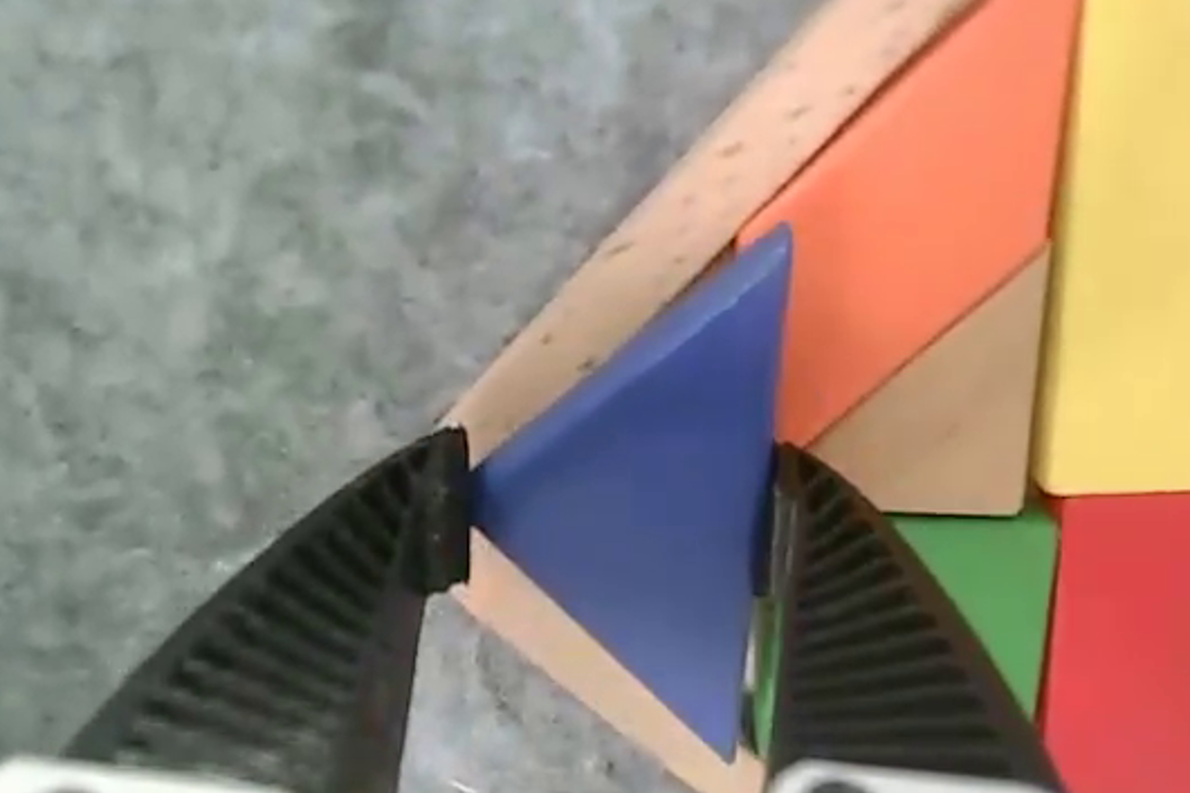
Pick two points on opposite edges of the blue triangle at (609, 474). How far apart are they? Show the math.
Actual size ~ 3.3 cm
Endpoints: (489, 460), (765, 493)
Size in pixels = sqrt((765 - 489)**2 + (493 - 460)**2) = 278 px
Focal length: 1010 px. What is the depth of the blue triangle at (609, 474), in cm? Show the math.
Depth = focal length * actual size / size in pixels = 1010 * 3.3 / 278 = 12.0 cm
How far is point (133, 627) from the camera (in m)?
0.146
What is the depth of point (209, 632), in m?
0.091
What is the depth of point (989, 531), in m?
0.127
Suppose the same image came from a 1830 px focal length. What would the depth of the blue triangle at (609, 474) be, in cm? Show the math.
Depth = focal length * actual size / size in pixels = 1830 * 3.3 / 278 = 21.7 cm
